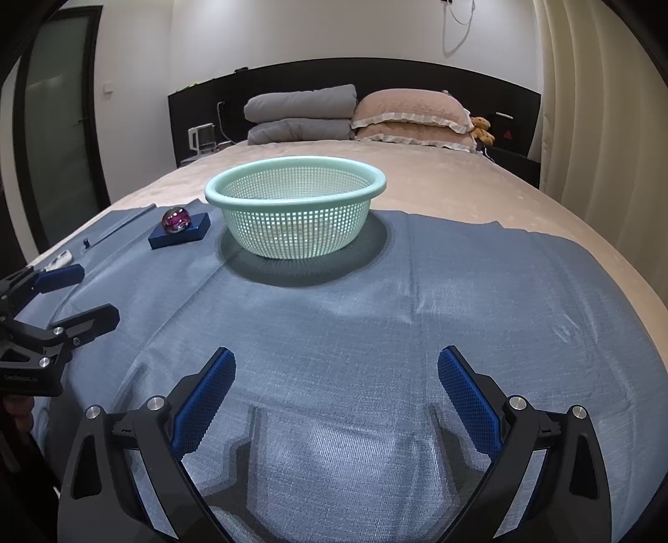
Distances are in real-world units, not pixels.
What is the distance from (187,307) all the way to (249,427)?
0.435ft

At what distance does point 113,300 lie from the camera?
8.21 inches

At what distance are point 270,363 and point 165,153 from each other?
2.383 meters

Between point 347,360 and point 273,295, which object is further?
point 273,295

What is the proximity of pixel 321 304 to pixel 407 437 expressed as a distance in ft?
0.417

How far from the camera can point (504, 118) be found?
1.189m

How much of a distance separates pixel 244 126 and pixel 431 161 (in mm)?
1490

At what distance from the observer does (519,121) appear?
1162 mm

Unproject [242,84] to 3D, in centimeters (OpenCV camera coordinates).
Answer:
(-66.3, -141.9, 140.3)

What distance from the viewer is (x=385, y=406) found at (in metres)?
0.135

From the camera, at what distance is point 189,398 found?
0.068 m

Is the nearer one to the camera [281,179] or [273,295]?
[273,295]

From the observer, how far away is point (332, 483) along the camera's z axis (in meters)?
0.098

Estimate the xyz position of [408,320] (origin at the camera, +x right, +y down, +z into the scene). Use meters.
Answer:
(0.059, 0.033, 0.195)

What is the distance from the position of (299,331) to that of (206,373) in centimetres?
10.8

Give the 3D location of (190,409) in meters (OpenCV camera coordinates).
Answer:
(-0.045, 0.041, 0.064)

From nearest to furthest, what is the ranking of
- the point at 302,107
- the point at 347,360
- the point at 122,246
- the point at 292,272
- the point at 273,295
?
the point at 347,360, the point at 273,295, the point at 292,272, the point at 122,246, the point at 302,107

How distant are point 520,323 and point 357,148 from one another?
3.068ft

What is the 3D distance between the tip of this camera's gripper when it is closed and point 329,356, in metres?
0.043

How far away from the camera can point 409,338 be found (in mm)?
179

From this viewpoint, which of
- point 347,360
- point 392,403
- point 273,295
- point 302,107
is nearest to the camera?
point 392,403

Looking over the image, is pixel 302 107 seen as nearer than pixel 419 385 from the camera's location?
No

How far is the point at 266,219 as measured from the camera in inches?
8.41

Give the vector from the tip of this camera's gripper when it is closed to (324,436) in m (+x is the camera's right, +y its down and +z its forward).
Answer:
(-0.006, 0.049, -0.009)

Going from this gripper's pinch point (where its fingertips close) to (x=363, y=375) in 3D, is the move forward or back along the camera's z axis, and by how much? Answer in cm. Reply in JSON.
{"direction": "forward", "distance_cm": 2.6}

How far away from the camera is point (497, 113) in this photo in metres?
1.184

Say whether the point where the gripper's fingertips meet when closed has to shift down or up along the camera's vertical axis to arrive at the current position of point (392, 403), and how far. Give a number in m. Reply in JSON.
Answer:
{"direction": "down", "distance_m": 0.037}
